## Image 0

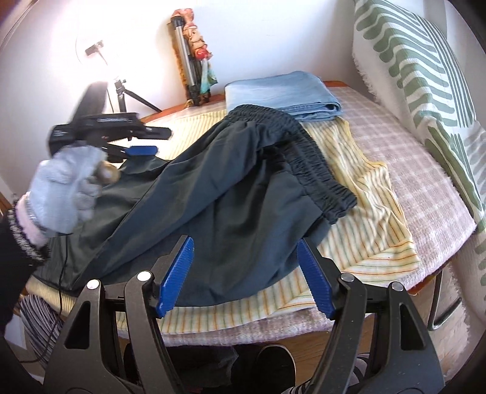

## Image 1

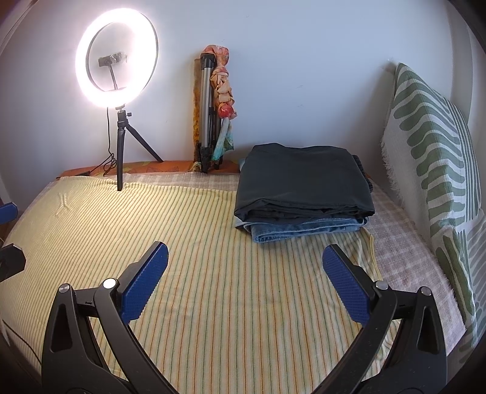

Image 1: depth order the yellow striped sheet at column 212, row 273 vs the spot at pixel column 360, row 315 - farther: the yellow striped sheet at column 212, row 273
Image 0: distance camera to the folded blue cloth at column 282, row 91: 41 cm
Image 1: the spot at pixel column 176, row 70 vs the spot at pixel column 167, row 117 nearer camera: the spot at pixel column 176, row 70
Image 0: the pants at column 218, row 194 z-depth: 27 cm
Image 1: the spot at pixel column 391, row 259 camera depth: 26 cm
